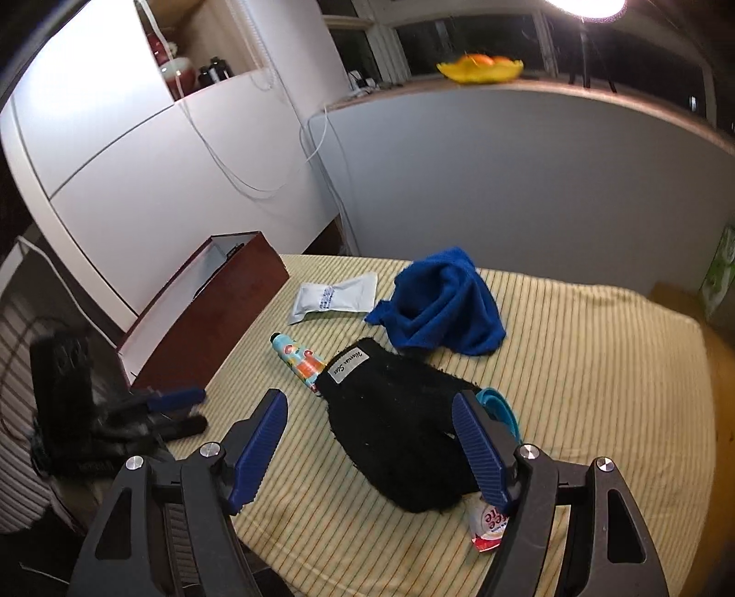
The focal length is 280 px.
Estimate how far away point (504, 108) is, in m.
0.404
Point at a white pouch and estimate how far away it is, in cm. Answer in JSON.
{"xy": [353, 295], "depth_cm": 37.3}
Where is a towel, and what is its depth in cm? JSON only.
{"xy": [440, 303], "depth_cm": 26.3}
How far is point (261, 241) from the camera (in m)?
0.408
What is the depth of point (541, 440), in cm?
19.1
